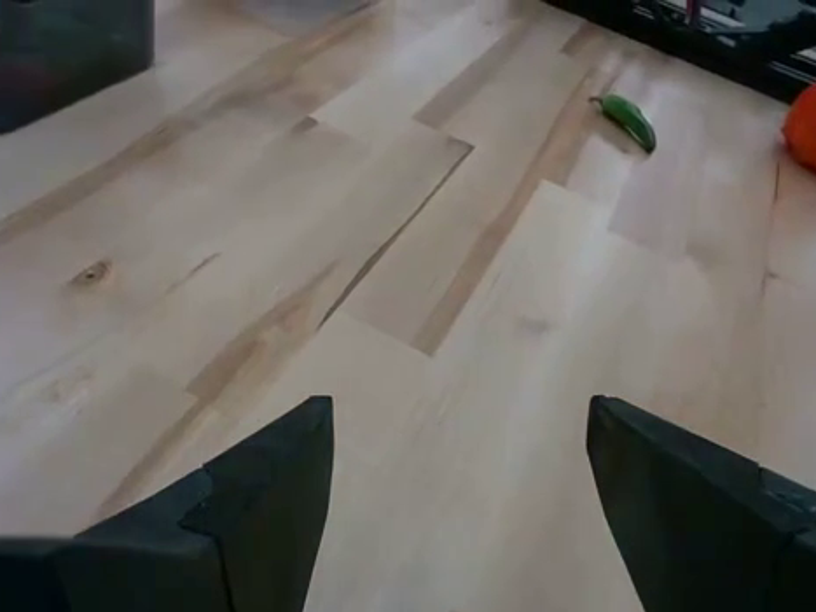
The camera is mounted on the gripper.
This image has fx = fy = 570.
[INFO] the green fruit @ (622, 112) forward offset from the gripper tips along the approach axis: 31.3 centimetres
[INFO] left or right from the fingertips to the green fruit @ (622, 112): right
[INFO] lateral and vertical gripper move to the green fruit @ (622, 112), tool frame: right: 13.2 centimetres and up: 5.7 centimetres
